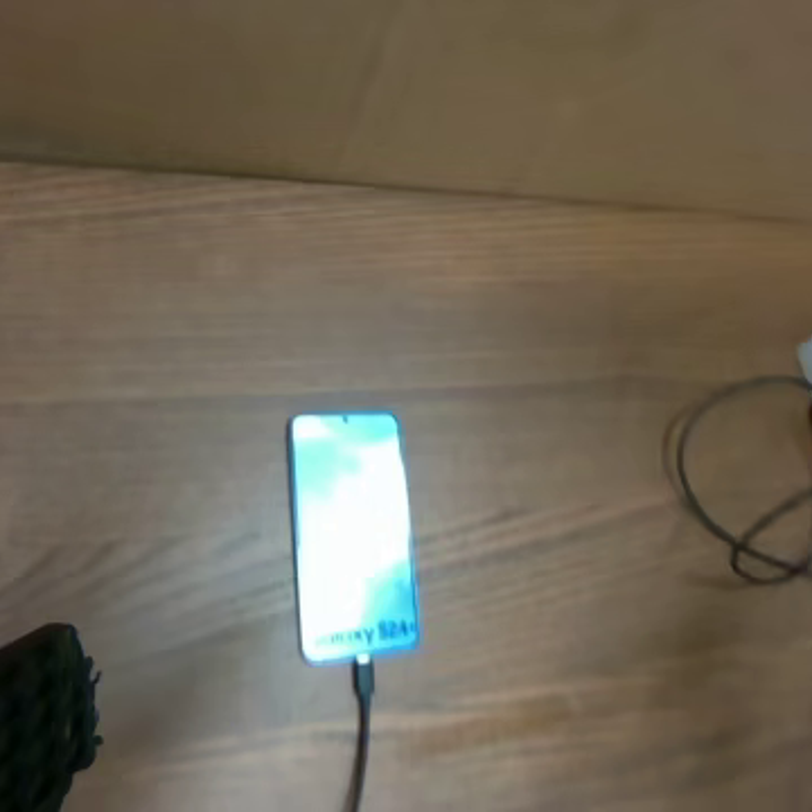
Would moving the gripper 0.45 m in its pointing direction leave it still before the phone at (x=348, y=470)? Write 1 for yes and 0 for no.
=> 0
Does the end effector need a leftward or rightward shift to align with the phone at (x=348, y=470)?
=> left
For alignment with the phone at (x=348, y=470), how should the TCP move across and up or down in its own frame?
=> left: 0.067 m, down: 0.181 m
